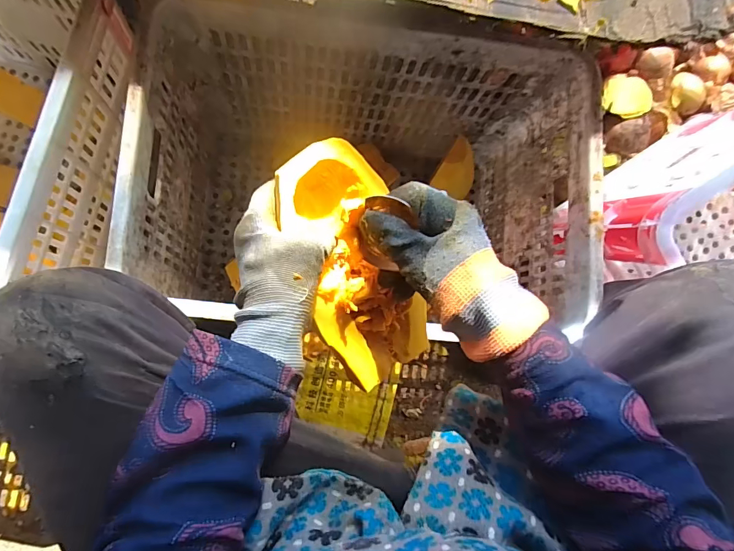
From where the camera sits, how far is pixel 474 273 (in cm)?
27.8

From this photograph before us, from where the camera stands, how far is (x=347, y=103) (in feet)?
2.004

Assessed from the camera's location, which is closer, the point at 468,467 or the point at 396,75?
the point at 468,467

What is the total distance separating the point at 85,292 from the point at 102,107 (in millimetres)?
346

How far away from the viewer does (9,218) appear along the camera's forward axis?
1.234 ft

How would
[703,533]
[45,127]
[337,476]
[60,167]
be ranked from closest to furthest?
[703,533] < [337,476] < [45,127] < [60,167]

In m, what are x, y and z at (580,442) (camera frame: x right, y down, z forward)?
(0.129, 0.103, 0.258)

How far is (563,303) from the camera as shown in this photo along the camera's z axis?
511 mm

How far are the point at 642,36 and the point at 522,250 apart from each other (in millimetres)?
269

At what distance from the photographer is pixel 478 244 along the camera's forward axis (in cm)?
28.5

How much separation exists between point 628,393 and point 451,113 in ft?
1.543

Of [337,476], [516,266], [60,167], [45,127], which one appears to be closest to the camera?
[337,476]

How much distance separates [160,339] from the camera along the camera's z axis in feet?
0.931

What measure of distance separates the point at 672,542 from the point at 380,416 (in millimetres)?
492

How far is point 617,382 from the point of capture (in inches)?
11.14

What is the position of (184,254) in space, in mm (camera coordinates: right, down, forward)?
(-270, -30, 584)

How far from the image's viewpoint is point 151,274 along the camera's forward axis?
0.468m

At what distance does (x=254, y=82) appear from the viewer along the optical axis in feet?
1.883

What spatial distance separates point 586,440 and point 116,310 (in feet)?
1.029

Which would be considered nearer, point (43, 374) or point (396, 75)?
point (43, 374)

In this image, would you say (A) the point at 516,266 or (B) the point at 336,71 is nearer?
(B) the point at 336,71

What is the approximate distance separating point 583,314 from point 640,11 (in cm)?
30.8

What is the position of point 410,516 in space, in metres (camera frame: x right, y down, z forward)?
(0.029, 0.168, 0.280)
